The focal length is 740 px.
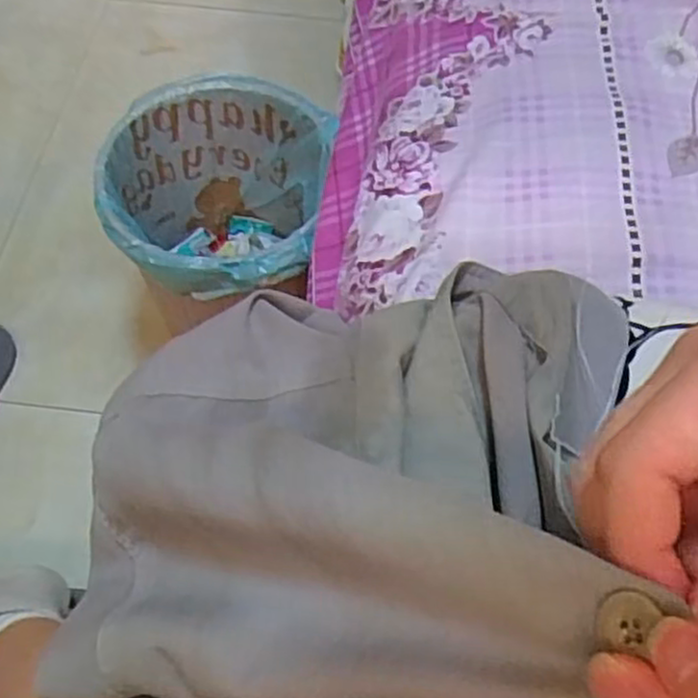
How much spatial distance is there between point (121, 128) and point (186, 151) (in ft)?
0.354

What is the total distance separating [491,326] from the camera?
342 millimetres

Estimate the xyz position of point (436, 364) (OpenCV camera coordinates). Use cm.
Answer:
(3.9, 0.7, 33.3)

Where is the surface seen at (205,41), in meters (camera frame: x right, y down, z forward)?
(-0.239, -0.512, 1.239)

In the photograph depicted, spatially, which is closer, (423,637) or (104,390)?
(423,637)

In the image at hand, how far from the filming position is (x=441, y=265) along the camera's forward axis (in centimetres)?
50.9

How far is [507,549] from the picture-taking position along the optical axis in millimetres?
188

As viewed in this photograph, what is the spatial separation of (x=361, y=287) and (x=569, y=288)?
0.686 feet

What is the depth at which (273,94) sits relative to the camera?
0.808m

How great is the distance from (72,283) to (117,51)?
0.467 metres

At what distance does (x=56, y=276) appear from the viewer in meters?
0.967

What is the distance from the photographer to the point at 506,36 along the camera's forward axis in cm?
61.5

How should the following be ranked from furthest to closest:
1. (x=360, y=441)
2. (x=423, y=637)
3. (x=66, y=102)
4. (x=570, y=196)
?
1. (x=66, y=102)
2. (x=570, y=196)
3. (x=360, y=441)
4. (x=423, y=637)

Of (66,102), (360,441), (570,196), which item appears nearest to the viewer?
(360,441)

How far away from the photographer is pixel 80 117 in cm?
115.1

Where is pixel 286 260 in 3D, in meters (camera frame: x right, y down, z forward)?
(-0.061, -0.086, 0.717)

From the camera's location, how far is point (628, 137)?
1.837 ft

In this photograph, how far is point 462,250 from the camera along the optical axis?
1.688 feet

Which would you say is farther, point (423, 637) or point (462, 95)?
point (462, 95)

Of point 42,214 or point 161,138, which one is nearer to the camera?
point 161,138

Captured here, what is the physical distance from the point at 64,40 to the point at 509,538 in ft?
4.103

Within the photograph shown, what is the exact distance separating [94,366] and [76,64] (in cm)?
54.6

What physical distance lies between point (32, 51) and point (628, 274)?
41.79 inches
